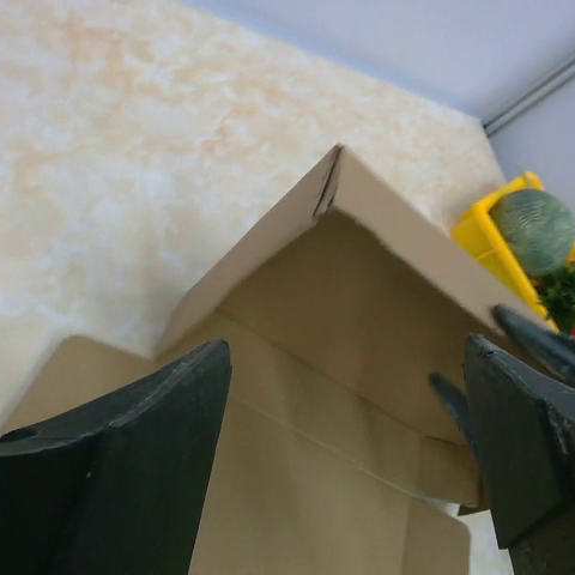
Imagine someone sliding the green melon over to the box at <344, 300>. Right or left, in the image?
left
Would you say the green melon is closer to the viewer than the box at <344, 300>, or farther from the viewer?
farther
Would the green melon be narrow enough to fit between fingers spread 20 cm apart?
yes
